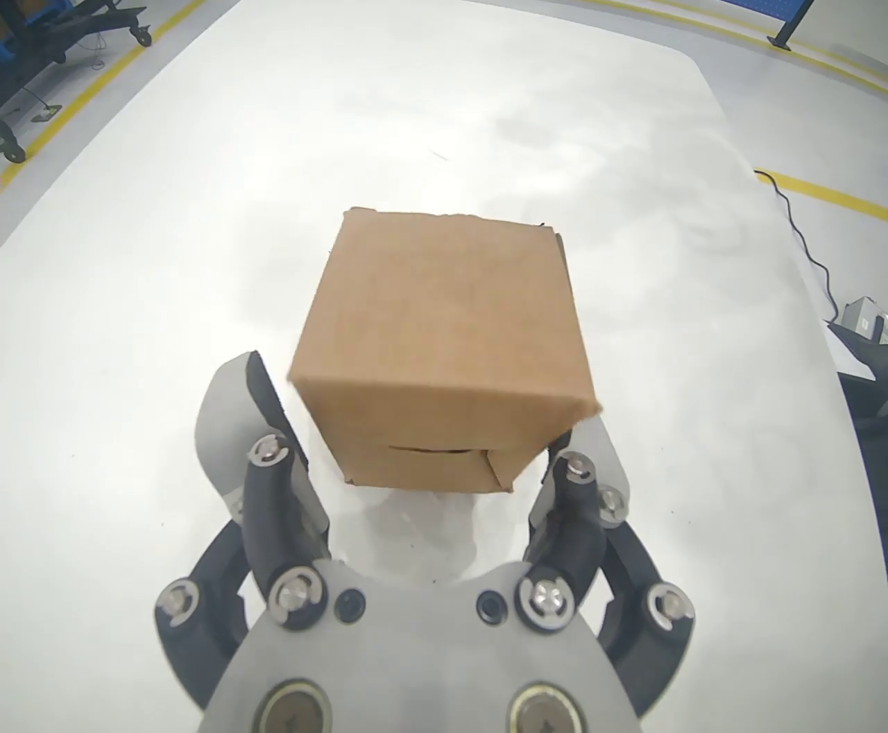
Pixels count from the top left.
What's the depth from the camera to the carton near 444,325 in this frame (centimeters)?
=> 8.6cm
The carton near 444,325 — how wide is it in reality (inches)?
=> 2.9in
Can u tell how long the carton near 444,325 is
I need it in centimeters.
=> 10.4cm
